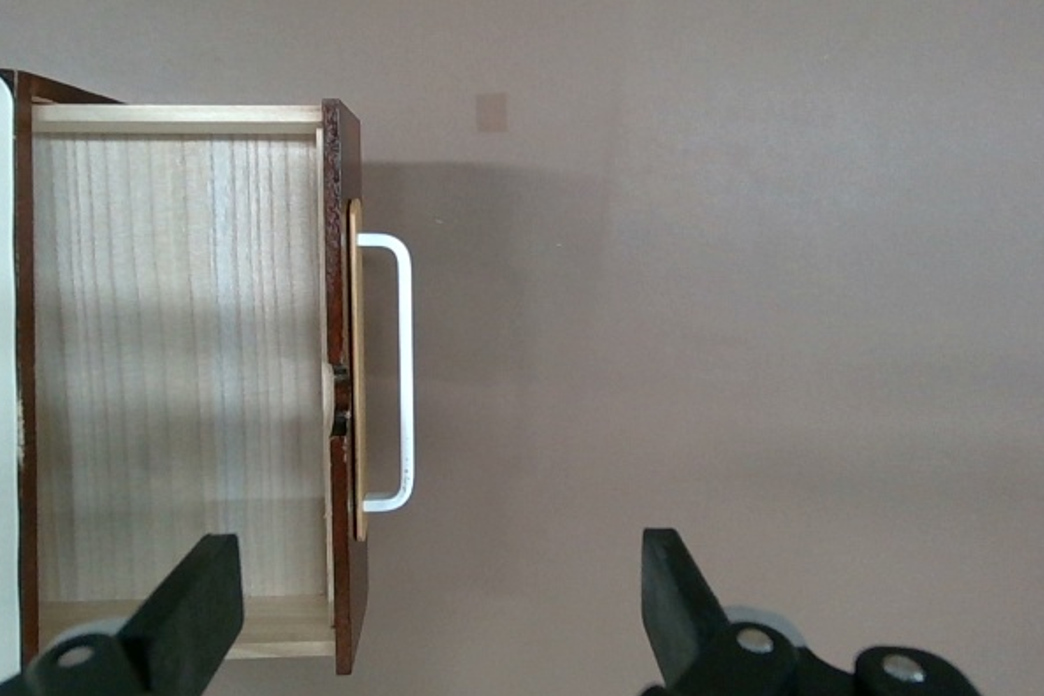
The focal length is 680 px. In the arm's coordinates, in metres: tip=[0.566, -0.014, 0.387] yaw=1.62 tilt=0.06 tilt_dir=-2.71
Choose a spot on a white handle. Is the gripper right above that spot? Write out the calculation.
White handle: at (378, 501)
Going straight down, the gripper lands at: (480, 302)
Gap right in the image ≈ -0.061 m
Gap up in the image ≈ -0.108 m
Image right, in the arm's axes = (cos(yaw), sin(yaw)) = (cos(1.62), sin(1.62)) = (-0.049, 0.999)
Image up, in the arm's axes = (-sin(yaw), cos(yaw)) = (-0.999, -0.049)
Move = gap right × image right + gap up × image up = -0.061 × (-0.049, 0.999) + (-0.108) × (-0.999, -0.049) = (0.111, -0.056) m
Target = tip + move = (0.566, -0.014) + (0.111, -0.056) = (0.677, -0.070) m
Distance to move = √(0.111² + (-0.056)²) = 0.124 m
Lined up (within 0.02 m)? 0.124 ≥ 0.02, so no
